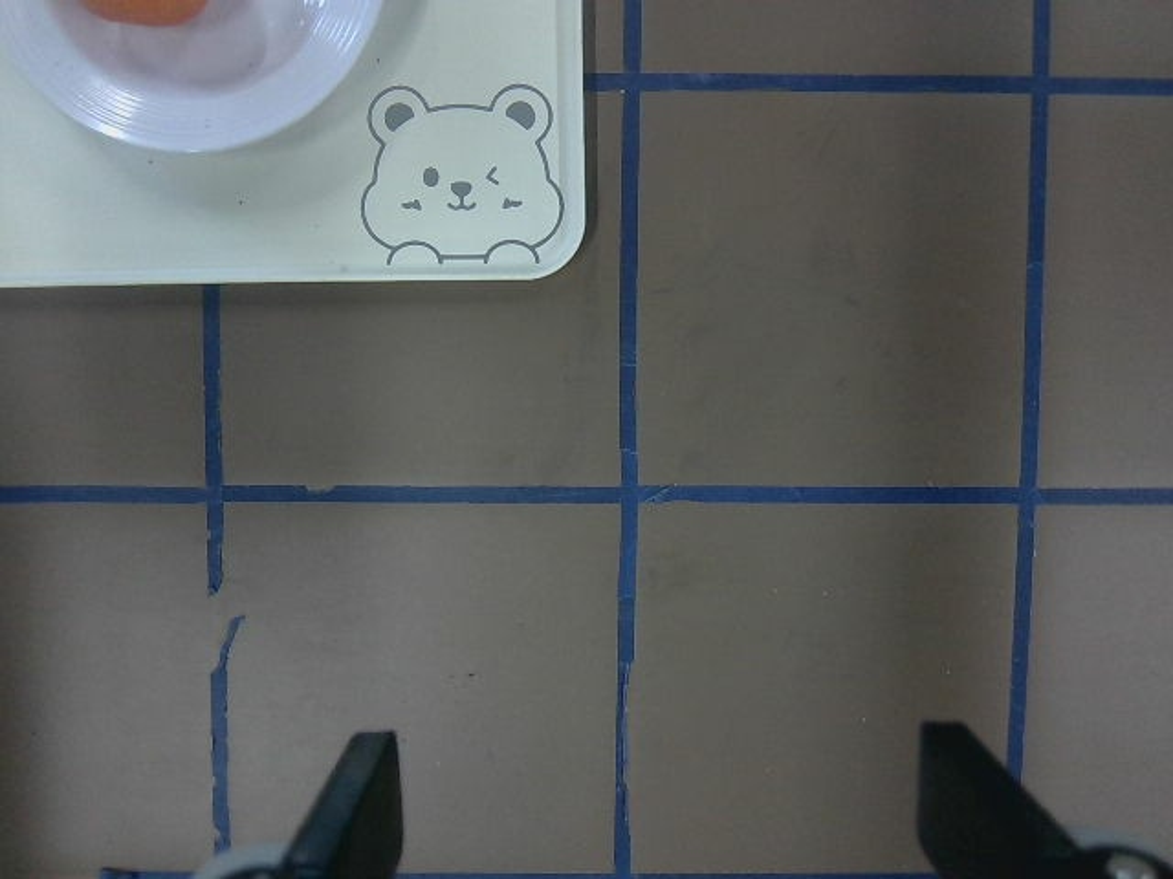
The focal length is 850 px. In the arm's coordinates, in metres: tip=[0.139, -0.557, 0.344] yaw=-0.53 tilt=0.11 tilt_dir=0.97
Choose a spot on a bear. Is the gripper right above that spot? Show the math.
Bear: at (459, 174)
Going straight down, the gripper lands at: (609, 534)
Offset right in the picture ≈ -0.082 m
Offset up in the picture ≈ 0.211 m
Picture right, in the arm's axes = (cos(yaw), sin(yaw)) = (cos(-0.53), sin(-0.53)) = (0.863, -0.506)
Picture up, in the arm's axes = (-sin(yaw), cos(yaw)) = (0.506, 0.863)
Move = offset right · picture right + offset up · picture up = -0.082 · (0.863, -0.506) + 0.211 · (0.506, 0.863) = (0.036, 0.224) m
Goal = tip + move = (0.139, -0.557) + (0.036, 0.224) = (0.175, -0.333) m
Distance to move = √(0.036² + 0.224²) = 0.227 m
Lined up (within 0.02 m)? 0.227 ≥ 0.02, so no
